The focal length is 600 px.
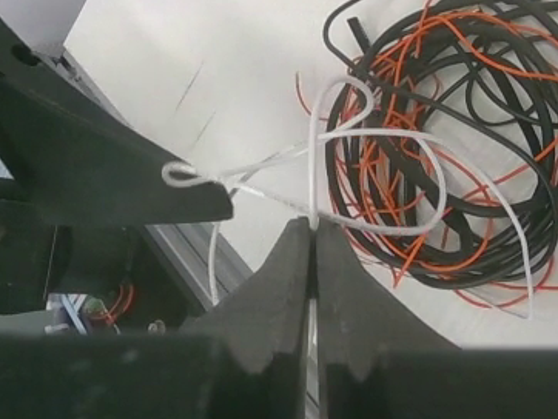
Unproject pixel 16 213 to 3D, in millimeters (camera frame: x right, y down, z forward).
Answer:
(-167, 2, 392)

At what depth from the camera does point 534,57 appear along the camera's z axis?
28.7 cm

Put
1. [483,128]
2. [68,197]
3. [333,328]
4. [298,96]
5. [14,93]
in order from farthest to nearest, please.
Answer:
1. [298,96]
2. [483,128]
3. [68,197]
4. [14,93]
5. [333,328]

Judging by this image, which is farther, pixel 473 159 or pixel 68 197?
pixel 473 159

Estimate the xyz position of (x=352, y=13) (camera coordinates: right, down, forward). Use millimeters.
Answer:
(50, -133, 398)

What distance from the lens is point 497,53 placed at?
1.049 ft

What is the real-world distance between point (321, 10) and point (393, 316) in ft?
1.192

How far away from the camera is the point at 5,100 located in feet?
0.604

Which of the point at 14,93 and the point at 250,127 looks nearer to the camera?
the point at 14,93

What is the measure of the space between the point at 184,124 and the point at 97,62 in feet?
0.508

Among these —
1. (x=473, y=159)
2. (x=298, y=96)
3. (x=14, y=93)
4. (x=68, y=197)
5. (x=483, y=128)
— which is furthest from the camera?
(x=298, y=96)

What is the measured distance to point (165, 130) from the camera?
504mm

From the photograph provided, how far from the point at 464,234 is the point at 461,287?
0.027 metres

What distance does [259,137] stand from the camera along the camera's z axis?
434mm

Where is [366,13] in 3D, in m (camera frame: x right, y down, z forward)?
(0.058, -0.131, 0.391)

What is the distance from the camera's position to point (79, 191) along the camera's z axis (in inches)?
7.86

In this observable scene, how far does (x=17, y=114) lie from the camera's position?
186 mm

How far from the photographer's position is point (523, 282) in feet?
1.005

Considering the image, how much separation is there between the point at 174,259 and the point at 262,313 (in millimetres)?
387

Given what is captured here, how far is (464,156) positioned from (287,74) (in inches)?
5.96

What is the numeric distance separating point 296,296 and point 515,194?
249 millimetres

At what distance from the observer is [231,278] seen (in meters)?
0.429
